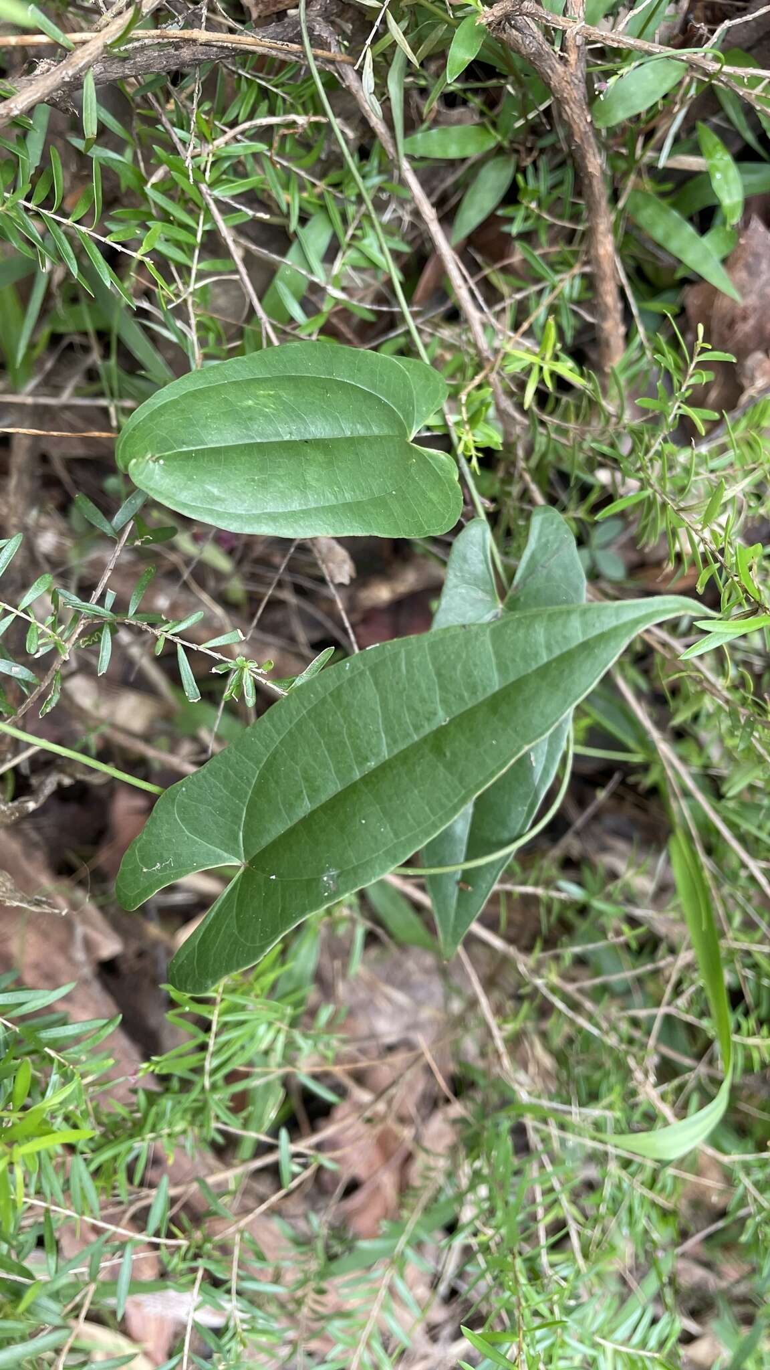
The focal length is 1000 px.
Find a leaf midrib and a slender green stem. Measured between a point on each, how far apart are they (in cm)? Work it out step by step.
Leaf midrib: at (413, 746), depth ≈ 14.6 cm
Slender green stem: at (510, 845), depth ≈ 17.0 cm
Offset across the image ≈ 2.5 cm
Depth offset = 17.0 − 14.6 = 2.4 cm
Distance = √(offset across the image² + depth offset²) = √(2.5² + 2.4²) = 3.5 cm
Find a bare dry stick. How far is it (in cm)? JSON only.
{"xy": [444, 259], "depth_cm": 19.7}
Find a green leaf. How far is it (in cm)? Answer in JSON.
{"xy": [367, 770], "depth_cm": 14.8}
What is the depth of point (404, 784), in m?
0.145
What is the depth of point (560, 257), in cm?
21.4
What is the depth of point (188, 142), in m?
0.178
